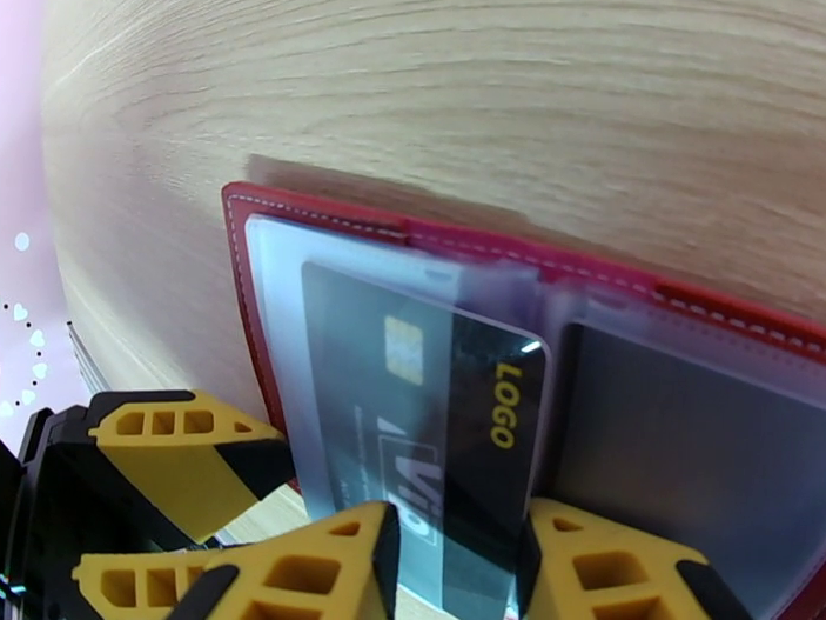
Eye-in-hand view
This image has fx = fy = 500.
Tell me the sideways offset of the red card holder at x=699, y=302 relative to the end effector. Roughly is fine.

3 centimetres to the right

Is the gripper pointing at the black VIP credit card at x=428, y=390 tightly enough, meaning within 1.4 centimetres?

no

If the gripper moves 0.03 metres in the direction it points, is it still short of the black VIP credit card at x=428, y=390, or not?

no

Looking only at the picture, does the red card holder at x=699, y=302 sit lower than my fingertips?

no

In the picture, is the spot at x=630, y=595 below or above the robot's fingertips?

below

